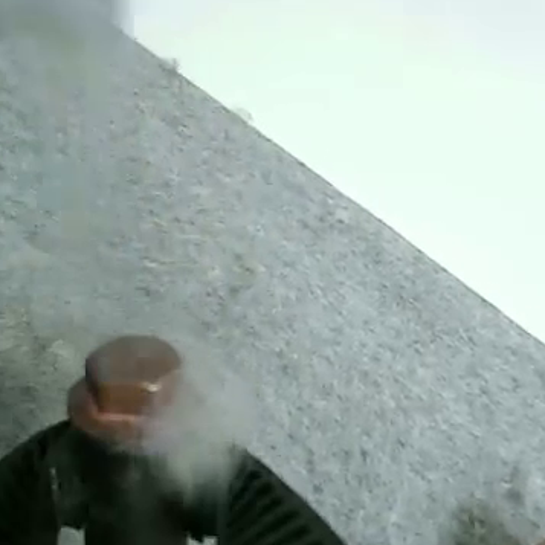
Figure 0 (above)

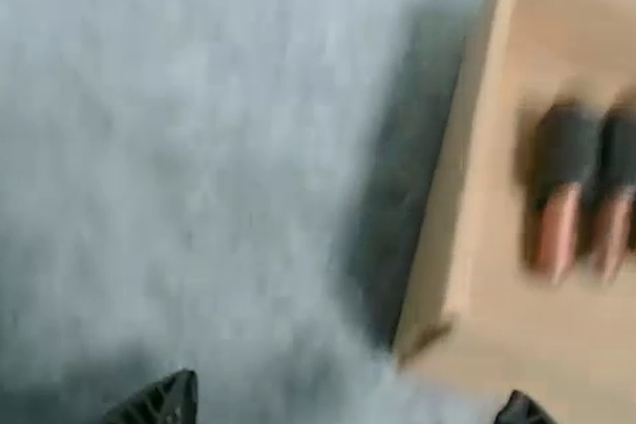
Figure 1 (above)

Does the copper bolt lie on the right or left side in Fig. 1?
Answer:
right
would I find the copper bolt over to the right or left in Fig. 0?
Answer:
left
